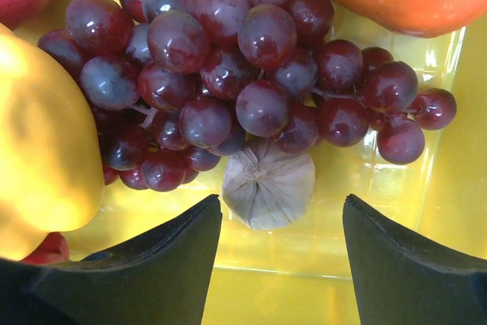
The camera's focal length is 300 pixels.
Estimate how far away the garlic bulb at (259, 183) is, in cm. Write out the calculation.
Physical size ≈ 4.3 cm
Opposite edges: (224, 173), (310, 199)
Apparent size = √((310 − 224)² + (199 − 173)²) = 90 px
Distance from the camera = focal length × physical size ÷ apparent size = 300 × 4.3 ÷ 90 = 14.3 cm
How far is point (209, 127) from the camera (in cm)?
11.6
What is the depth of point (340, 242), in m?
0.19
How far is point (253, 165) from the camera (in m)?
0.14
